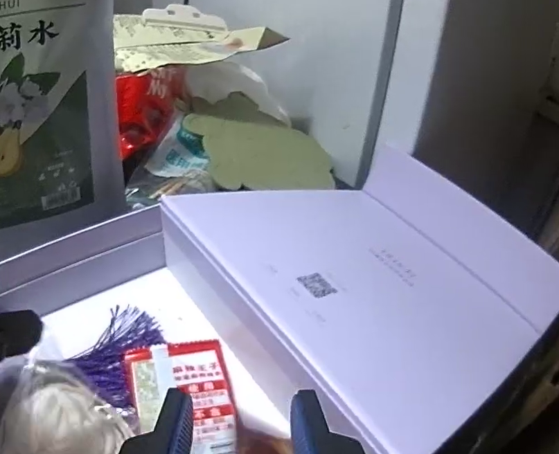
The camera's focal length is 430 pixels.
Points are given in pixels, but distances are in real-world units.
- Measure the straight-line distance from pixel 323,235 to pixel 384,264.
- 4.8 cm
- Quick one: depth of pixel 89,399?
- 19.9 cm
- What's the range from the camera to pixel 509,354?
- 25.3 cm
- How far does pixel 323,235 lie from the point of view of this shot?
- 30.4 cm
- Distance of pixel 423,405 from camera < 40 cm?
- yes
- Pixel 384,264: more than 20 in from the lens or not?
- no
